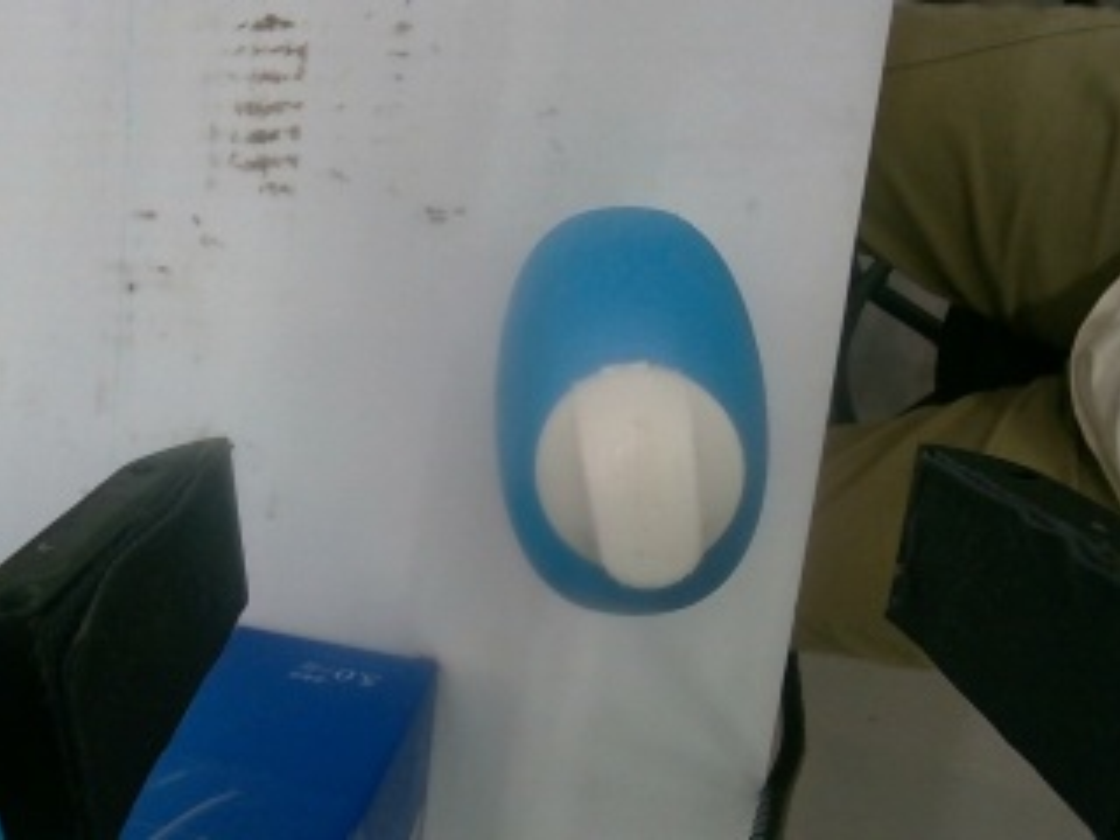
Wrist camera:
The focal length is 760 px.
Tell me the width of the white cap at <642, 470> in the real world. Roughly is fine.
Answer:
3 centimeters
Can you tell me whether the box at <292, 761> or the white cap at <642, 470> is closer to the camera?
Answer:
the white cap
